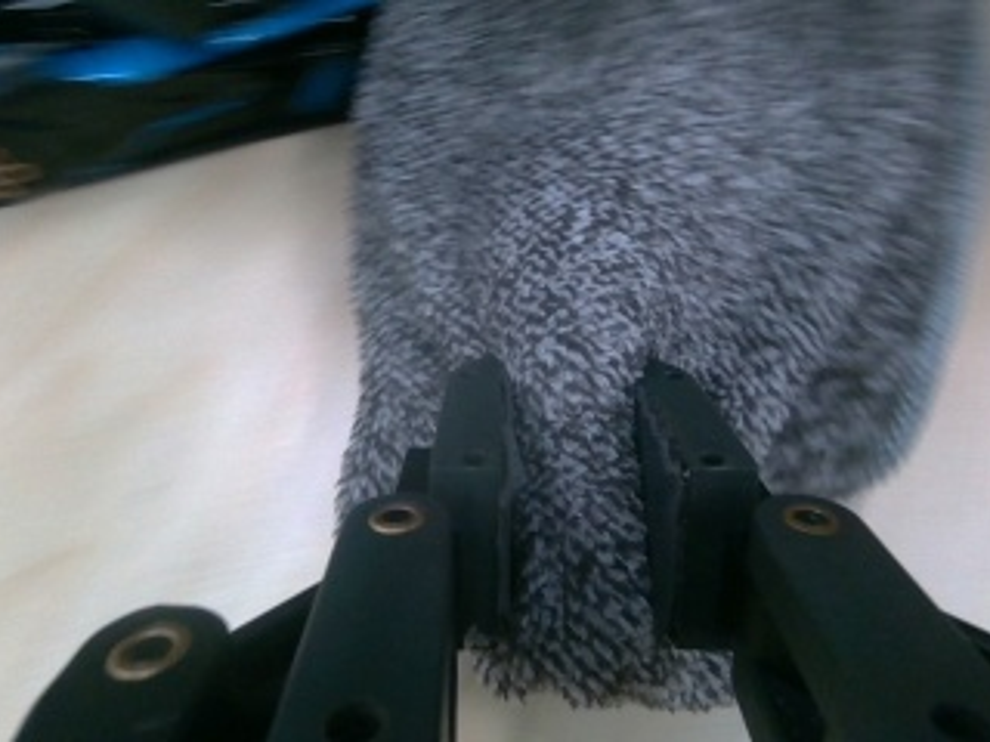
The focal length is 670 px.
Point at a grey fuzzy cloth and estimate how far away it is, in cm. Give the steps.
Pixel: (651, 230)
Endpoints: (361, 332), (939, 360)
Span in pixels = √((939 - 361)² + (360 - 332)²) = 579 px
Actual span ≈ 10.5 cm
Depth = focal length · actual span / span in pixels = 670 · 10.5 / 579 = 12.2 cm
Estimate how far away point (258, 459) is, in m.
0.13
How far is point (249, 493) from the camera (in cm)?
12.5
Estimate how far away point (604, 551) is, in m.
0.09
